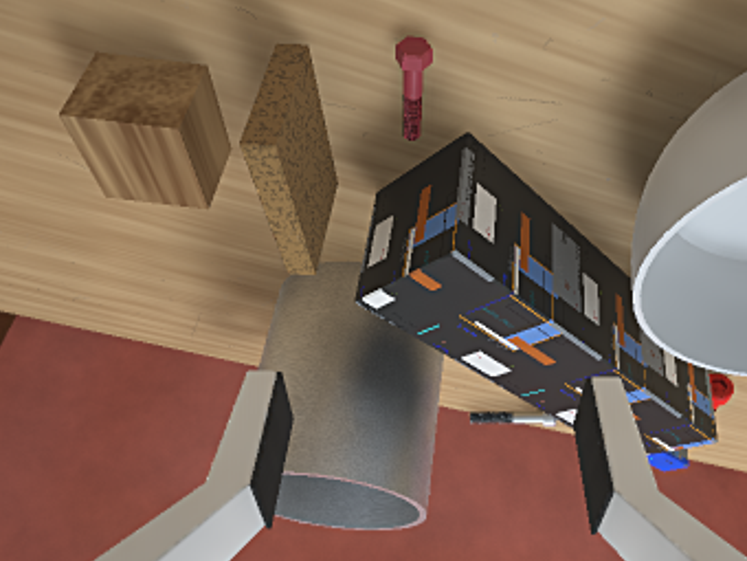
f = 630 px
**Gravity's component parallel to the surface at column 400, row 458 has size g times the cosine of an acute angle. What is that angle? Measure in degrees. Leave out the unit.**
0

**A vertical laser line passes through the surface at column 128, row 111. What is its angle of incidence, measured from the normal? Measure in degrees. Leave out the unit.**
89

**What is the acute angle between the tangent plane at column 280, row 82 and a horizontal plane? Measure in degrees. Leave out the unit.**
90

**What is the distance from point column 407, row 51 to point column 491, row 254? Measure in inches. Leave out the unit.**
2.5

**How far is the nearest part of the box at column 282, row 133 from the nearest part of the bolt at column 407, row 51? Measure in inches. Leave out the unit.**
1.0

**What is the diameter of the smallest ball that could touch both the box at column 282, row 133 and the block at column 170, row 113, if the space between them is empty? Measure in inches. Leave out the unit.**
1.0

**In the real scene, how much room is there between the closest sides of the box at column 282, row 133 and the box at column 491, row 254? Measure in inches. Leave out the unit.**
0.6

